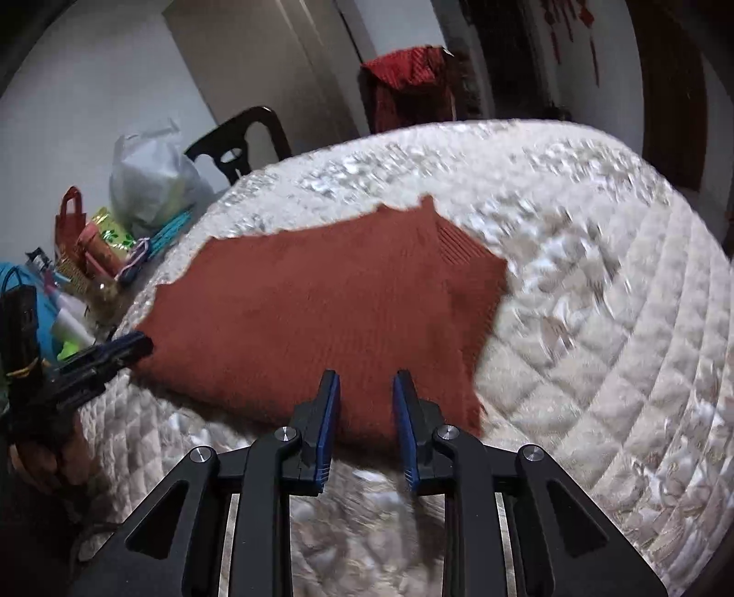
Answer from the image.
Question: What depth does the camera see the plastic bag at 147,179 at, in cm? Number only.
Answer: 58.9

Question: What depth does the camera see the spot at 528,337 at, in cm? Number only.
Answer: 14.0

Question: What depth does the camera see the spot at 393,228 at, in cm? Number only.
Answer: 21.6

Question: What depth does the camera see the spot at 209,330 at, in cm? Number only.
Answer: 19.9

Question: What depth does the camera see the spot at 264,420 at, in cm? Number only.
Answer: 14.8

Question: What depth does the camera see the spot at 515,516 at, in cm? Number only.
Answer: 5.5

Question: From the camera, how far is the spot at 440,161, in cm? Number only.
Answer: 32.0

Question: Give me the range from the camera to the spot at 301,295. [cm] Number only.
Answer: 19.3

